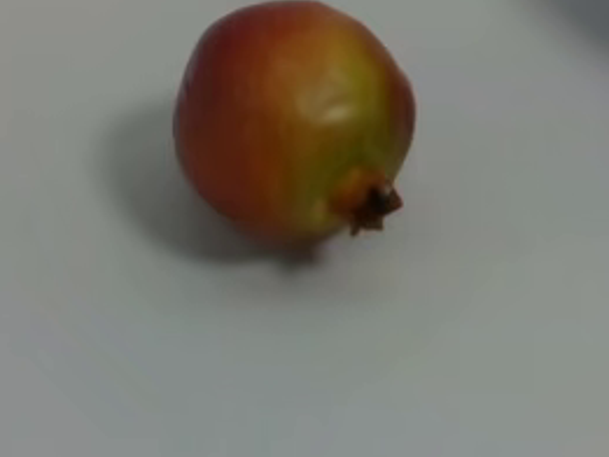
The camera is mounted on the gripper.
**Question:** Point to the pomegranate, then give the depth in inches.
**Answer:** column 295, row 122, 14.2 inches

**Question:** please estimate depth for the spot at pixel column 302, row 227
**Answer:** 15.0 inches

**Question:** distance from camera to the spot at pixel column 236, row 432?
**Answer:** 14.8 inches

